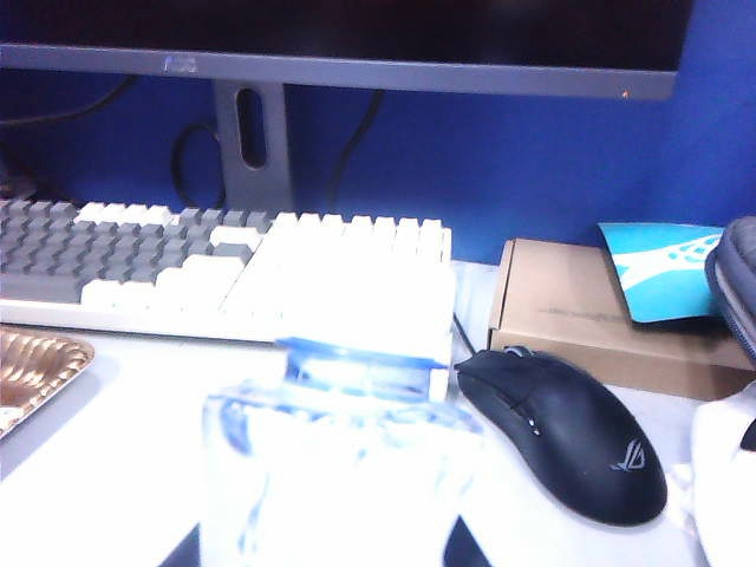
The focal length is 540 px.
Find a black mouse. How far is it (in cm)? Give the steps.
Pixel: (579, 437)
Edge pixels: (529, 464), (611, 392)
Size in pixels = sqrt((611 - 529)**2 + (464 - 392)**2) = 109 px
True size ~ 5.6 cm
Distance from the camera = focal length * true size / size in pixels = 540 * 5.6 / 109 = 27.7 cm
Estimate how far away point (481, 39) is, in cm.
31.5
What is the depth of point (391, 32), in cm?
32.4
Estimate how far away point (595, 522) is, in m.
0.246
